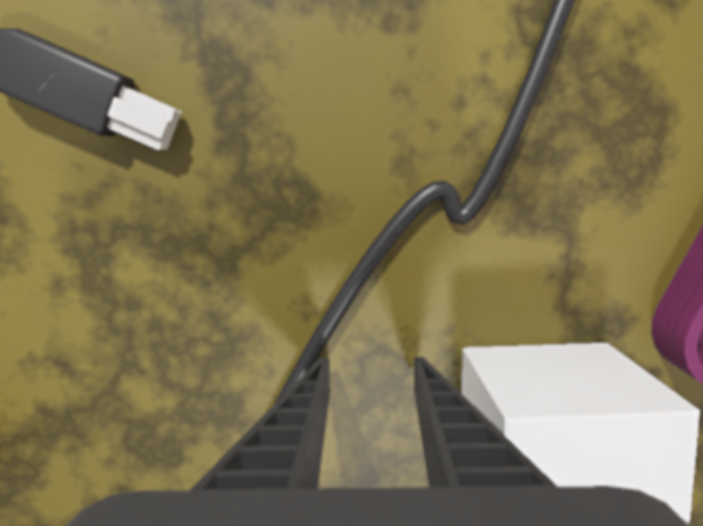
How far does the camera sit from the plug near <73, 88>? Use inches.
5.7 in

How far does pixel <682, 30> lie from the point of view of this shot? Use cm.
15.6 cm

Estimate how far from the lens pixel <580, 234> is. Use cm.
16.8 cm

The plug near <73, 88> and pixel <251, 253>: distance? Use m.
0.065 m

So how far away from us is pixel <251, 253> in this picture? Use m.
0.167 m

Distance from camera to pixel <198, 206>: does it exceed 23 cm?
Nope

